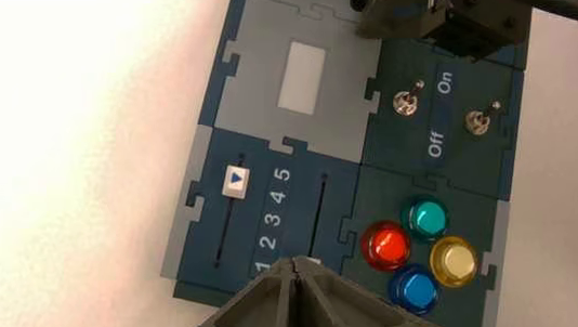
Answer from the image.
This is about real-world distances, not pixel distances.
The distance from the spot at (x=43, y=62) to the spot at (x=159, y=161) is 128mm.
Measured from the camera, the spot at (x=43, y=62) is 384mm away.
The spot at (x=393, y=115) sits 331mm from the camera.
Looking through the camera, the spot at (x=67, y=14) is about 397mm away.
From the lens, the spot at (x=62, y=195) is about 362mm away.
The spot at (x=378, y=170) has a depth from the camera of 320mm.
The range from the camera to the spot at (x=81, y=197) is 364mm.
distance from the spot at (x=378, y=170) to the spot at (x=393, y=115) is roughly 41mm
